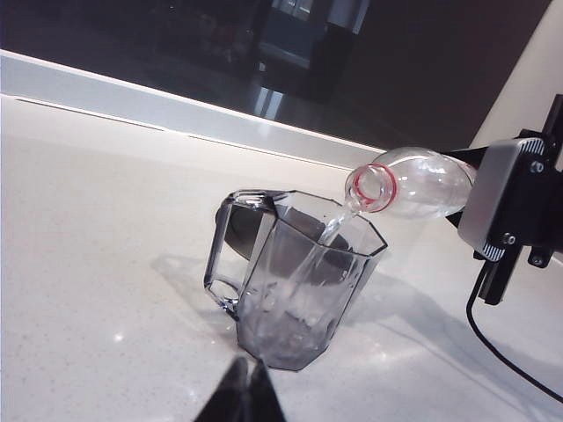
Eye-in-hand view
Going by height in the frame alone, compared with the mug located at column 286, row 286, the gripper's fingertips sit lower.
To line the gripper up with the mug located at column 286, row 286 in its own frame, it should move 0.6 centimeters to the right and 7.9 centimeters down.
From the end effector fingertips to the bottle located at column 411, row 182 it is 21.3 centimeters.
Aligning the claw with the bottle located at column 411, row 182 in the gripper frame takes 9.2 centimeters to the right and 3.7 centimeters down.
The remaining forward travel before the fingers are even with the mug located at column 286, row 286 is 12.7 centimeters.
